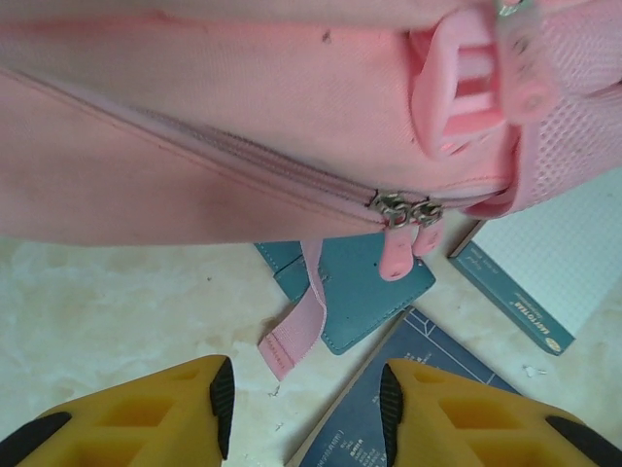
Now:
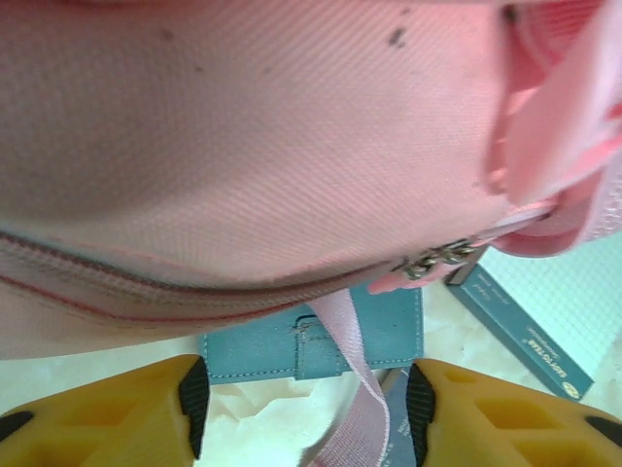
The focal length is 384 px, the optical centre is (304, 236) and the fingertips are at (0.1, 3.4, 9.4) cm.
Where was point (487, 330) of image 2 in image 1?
[481, 293]
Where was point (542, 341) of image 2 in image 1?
[527, 304]
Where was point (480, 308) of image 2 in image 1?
[473, 276]
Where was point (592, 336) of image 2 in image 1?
[576, 302]
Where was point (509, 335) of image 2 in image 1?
[498, 298]
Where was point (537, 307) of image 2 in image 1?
[525, 277]
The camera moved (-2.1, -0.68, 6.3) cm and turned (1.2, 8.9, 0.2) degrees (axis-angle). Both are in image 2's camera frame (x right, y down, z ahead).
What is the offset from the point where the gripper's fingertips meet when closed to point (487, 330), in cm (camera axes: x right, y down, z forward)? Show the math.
Same point in image 1: (481, 293)
Lens distortion: small
Corrected for the turn = (481, 293) rotated by (-1.2, -8.9, -0.2) degrees = (414, 297)
Disparity in x = 414 - 487 = -73 px
Pixels from centre = 414 - 304 = 110 px
Depth = (focal length * move right - pixels from centre * move ahead) / disparity = (384 * (-2.1) - 110 * 6.3) / (-73) = (-806.4 - 693) / (-73) = -1499.4 / (-73) = 20.5 cm
Right of the camera = (x - centre x) * depth / focal length = (487 - 304) * 20.5 / 384 = 9.8 cm
Down from the camera = (y - centre y) * depth / focal length = (330 - 236) * 20.5 / 384 = 5.0 cm
From the fingertips = (right, down, depth) - fingertips = (9.8, 5.0, 20.5) - (0.1, 3.4, 9.4) = (9.7, 1.6, 11.1) cm
Is that point where the fingertips would close? no
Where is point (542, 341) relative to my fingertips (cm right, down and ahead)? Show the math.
Same point in image 1: (527, 304)
Lens distortion: small
Corrected for the turn = (527, 304) rotated by (-1.2, -8.9, -0.2) degrees = (454, 306)
Disparity in x = 454 - 542 = -88 px
Pixels from centre = 454 - 304 = 150 px
Depth = (focal length * move right - pixels from centre * move ahead) / disparity = (384 * (-2.1) - 150 * 6.3) / (-88) = (-806.4 - 945) / (-88) = -1751.4 / (-88) = 19.9 cm
Right of the camera: about 12.5 cm
Down from the camera: about 5.5 cm
From the fingertips = (right, down, depth) - fingertips = (12.5, 5.5, 19.9) - (0.1, 3.4, 9.4) = (12.4, 2.1, 10.5) cm
Is that point where the fingertips would close? no
